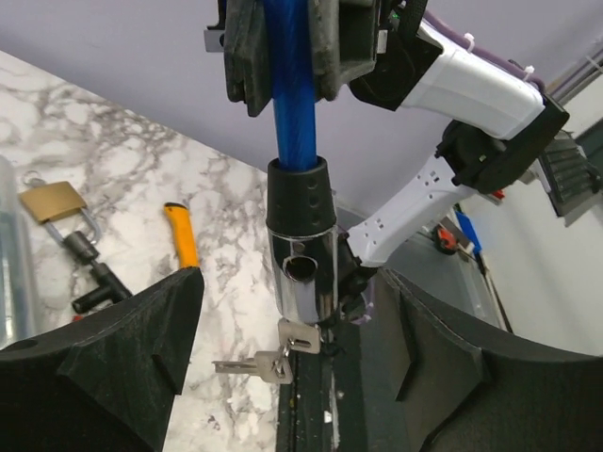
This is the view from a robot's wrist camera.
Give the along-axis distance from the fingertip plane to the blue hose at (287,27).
14 millimeters
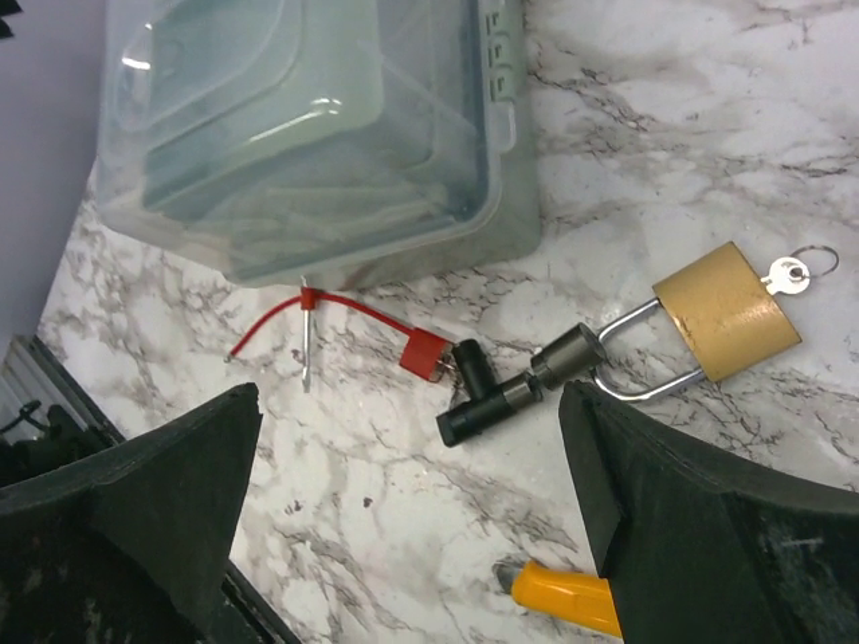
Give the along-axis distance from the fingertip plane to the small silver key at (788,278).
126 millimeters
